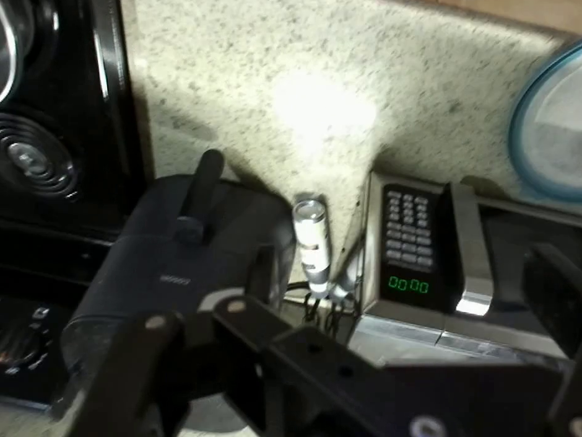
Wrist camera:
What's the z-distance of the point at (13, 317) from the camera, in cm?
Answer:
Approximately 70.7 centimeters.
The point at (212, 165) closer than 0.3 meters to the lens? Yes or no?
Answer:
No.
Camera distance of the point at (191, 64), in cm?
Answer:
Approximately 61.4 centimeters.
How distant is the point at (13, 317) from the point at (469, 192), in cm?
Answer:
Approximately 68.9 centimeters.
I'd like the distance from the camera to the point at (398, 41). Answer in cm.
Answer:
Approximately 54.1 centimeters.
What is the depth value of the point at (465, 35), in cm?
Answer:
Approximately 51.7 centimeters.
